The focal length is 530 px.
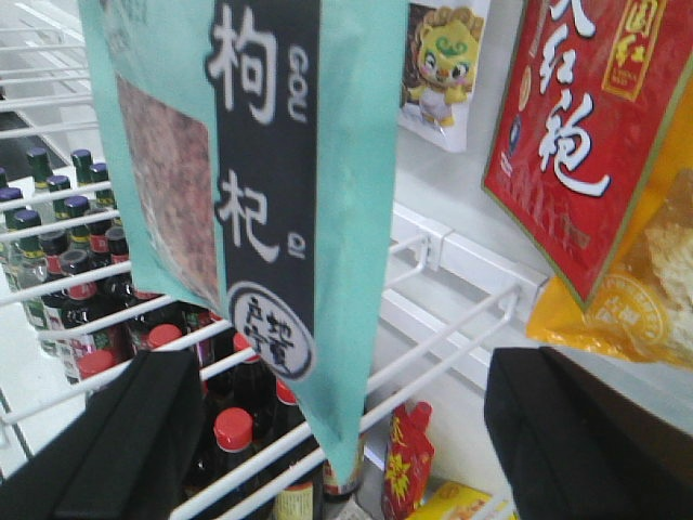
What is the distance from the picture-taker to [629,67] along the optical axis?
0.246 meters

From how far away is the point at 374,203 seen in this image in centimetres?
11.1

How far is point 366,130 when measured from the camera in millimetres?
104

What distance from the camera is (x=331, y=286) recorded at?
0.417 feet

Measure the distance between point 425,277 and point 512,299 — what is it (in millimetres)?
121

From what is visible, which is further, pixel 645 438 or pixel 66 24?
pixel 66 24

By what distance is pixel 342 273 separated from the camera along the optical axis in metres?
0.124

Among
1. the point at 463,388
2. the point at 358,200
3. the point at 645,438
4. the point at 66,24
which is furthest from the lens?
the point at 66,24

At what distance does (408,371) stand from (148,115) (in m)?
0.477

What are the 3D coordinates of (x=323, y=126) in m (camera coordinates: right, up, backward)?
(-0.005, 0.023, -0.109)

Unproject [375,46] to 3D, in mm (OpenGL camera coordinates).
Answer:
(5, 34, -96)

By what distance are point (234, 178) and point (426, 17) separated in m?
0.257

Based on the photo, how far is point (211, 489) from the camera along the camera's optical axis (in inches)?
8.72

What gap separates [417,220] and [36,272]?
56.2 cm

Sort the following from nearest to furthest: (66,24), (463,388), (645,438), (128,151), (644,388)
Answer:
(645,438)
(128,151)
(644,388)
(463,388)
(66,24)

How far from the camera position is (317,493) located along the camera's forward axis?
1.839 feet

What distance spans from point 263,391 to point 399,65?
518 millimetres

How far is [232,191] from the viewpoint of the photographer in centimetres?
13.5

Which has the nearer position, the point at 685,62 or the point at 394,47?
the point at 394,47

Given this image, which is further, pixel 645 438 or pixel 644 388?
pixel 644 388

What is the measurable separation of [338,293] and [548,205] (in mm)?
221

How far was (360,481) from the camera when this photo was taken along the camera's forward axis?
25.40 inches

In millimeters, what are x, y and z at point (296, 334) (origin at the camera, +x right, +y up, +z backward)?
(-13, -25, -142)
